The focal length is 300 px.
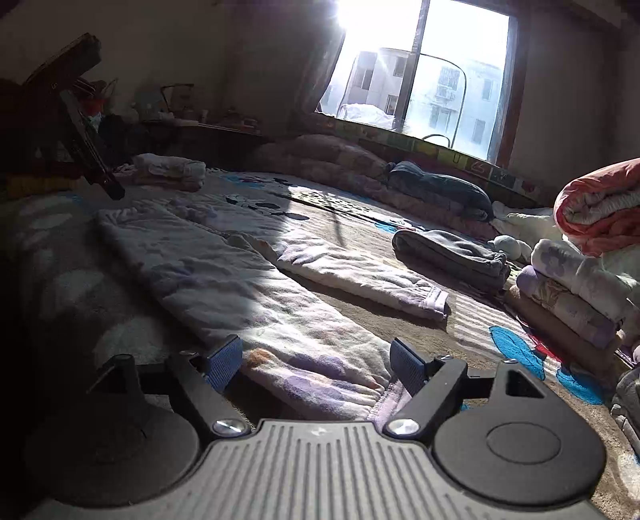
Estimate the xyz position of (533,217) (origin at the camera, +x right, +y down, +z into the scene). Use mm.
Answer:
(952, -231, 1042)

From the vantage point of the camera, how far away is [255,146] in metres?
1.892

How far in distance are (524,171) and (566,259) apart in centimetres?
147.0

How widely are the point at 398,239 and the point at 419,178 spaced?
871 millimetres

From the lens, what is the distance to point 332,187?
1380 mm

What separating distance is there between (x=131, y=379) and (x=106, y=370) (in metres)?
0.014

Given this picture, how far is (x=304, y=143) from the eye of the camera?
1.559m

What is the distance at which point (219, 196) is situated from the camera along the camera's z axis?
2.217 ft

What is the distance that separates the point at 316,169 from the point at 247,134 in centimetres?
66.6

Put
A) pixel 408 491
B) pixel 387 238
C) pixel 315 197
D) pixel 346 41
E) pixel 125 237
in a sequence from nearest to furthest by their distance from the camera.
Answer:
pixel 408 491 < pixel 125 237 < pixel 387 238 < pixel 315 197 < pixel 346 41

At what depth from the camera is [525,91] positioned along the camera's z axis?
4.083ft

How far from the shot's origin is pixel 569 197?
654 mm

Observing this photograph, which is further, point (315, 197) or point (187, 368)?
point (315, 197)

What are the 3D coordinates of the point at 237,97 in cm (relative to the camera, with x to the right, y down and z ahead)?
(-61.7, -134.0, 198.0)

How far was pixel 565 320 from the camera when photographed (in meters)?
0.344

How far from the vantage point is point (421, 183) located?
1296 millimetres

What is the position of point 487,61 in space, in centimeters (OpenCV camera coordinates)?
(113.0, -138.0, 136.4)

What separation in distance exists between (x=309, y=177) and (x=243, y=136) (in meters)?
0.661

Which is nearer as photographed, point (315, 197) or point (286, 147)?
point (315, 197)

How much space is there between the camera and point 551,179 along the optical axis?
1.339 metres

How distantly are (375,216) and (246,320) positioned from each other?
79.6cm

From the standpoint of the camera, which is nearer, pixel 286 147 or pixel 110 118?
pixel 110 118

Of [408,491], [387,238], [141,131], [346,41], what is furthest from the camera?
[346,41]
